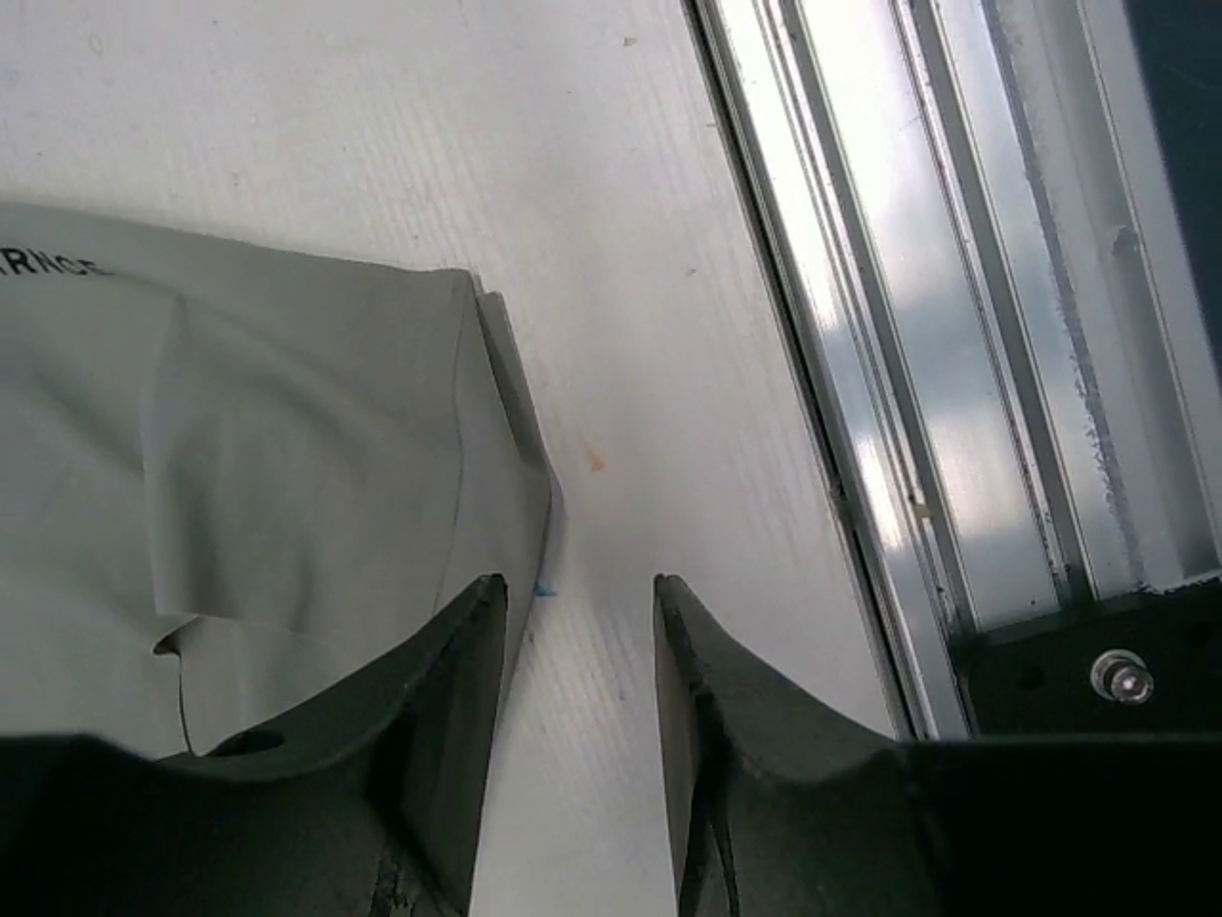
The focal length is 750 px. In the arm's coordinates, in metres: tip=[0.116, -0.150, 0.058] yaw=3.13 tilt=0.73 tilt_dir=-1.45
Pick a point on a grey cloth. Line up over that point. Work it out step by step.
Grey cloth: at (270, 453)
Where the gripper would land: (611, 535)
Gap right in the image ≈ -0.093 m
Gap up in the image ≈ 0.020 m
Image right, in the arm's axes = (cos(yaw), sin(yaw)) = (cos(3.13), sin(3.13)) = (-1.000, 0.012)
Image up, in the arm's axes = (-sin(yaw), cos(yaw)) = (-0.012, -1.000)
Move = gap right * image right + gap up * image up = -0.093 * (-1.000, 0.012) + 0.020 * (-0.012, -1.000) = (0.093, -0.021) m
New position = tip + move = (0.116, -0.150) + (0.093, -0.021) = (0.209, -0.171) m
Length of the move = sqrt(0.093^2 + (-0.021)^2) = 0.095 m
Lined up before the move (within 0.02 m)? 0.095 >= 0.02, so no
